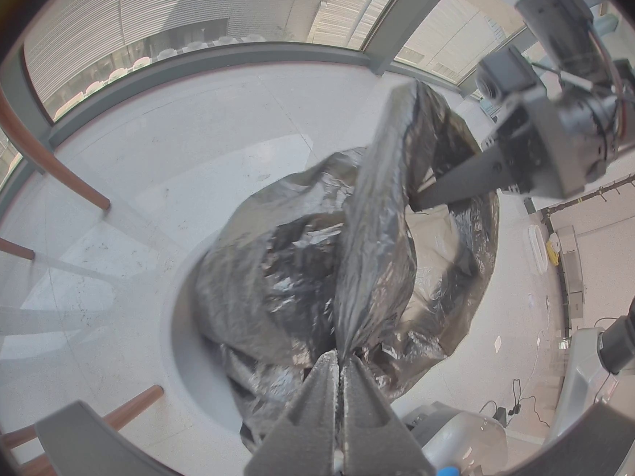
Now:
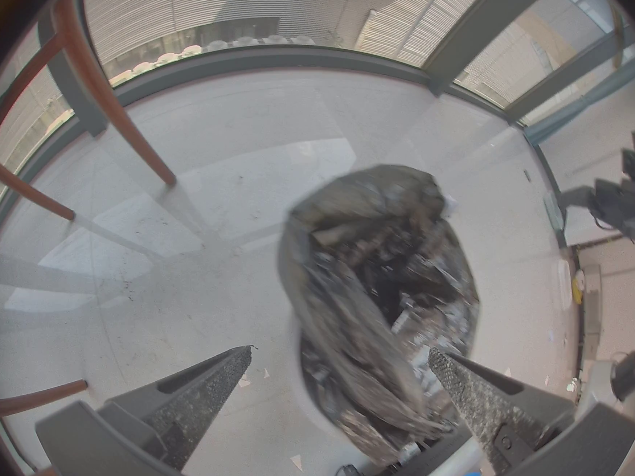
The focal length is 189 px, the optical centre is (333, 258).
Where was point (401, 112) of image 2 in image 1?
[340, 97]
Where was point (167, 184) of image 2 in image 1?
[104, 209]
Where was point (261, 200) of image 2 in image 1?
[189, 209]
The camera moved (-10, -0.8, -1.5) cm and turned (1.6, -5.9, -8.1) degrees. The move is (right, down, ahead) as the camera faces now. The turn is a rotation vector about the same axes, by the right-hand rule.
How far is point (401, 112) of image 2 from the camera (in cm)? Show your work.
Match in image 1: (340, 97)
Lens distortion: too large to triangulate
Depth by eye ≈ 61.5 cm
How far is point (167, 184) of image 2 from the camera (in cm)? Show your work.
Match in image 1: (104, 209)
Lens distortion: too large to triangulate
Depth by eye ≈ 32.7 cm
